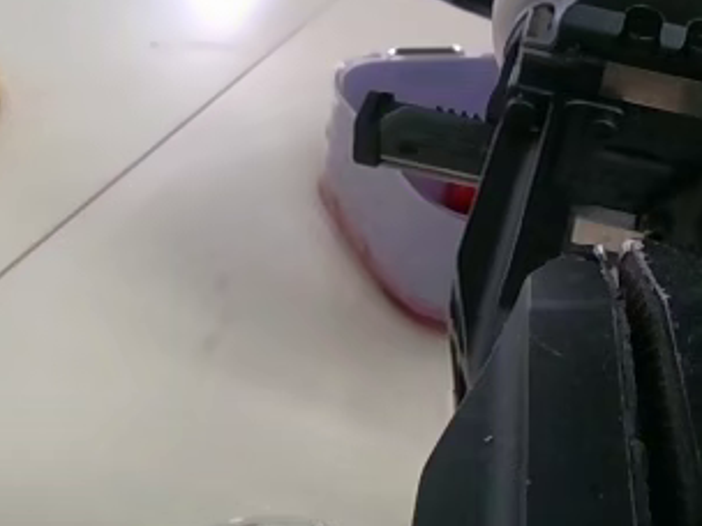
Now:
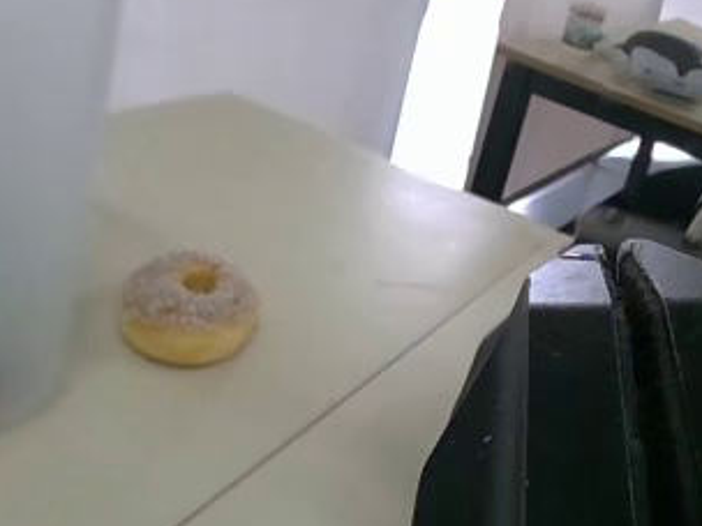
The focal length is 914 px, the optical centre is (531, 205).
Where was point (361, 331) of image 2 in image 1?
[133, 98]
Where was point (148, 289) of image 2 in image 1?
out of view
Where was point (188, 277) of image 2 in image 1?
out of view
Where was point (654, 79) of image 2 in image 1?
out of view
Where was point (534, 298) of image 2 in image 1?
on the gripper
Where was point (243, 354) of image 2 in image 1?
out of view
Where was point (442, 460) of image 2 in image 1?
on the gripper
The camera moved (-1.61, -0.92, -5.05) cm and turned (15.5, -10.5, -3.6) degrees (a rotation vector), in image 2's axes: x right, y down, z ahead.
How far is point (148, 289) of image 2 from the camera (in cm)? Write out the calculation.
Match in image 1: out of view, so can't triangulate
Estimated depth ≈ 49.7 cm
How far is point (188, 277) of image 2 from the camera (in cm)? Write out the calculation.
Match in image 1: out of view, so can't triangulate
Estimated depth ≈ 52.2 cm
